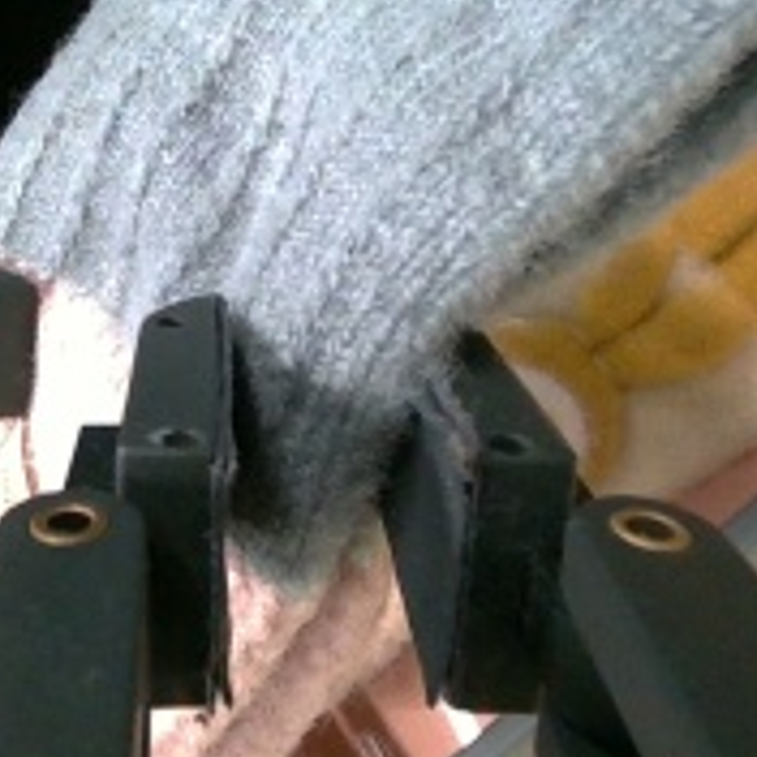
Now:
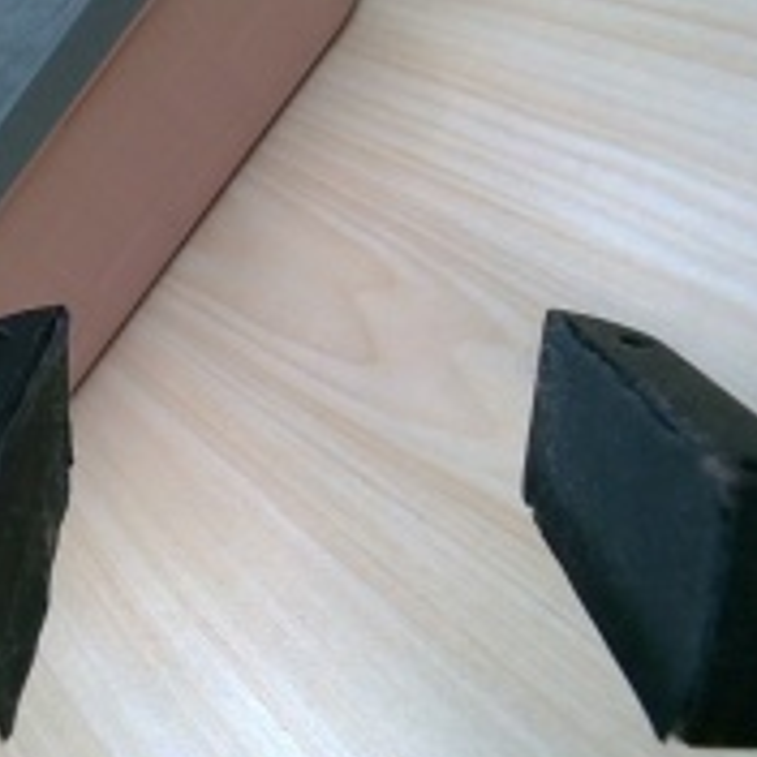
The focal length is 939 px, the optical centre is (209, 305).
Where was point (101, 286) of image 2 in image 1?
hidden
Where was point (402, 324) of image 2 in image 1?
out of view
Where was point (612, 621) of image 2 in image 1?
on the gripper
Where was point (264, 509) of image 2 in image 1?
out of view
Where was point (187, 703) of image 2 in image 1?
out of view
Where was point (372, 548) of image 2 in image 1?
out of view
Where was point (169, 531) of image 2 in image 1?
out of view
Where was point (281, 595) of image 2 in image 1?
out of view
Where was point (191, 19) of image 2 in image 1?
out of view
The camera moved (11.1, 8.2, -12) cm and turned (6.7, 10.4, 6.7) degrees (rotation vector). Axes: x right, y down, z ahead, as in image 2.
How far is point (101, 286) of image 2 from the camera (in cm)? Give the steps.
In image 1: hidden, so can't triangulate
Depth by eye ≈ 30.1 cm
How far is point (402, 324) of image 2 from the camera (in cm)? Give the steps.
In image 1: out of view, so can't triangulate
Depth by eye ≈ 25.7 cm
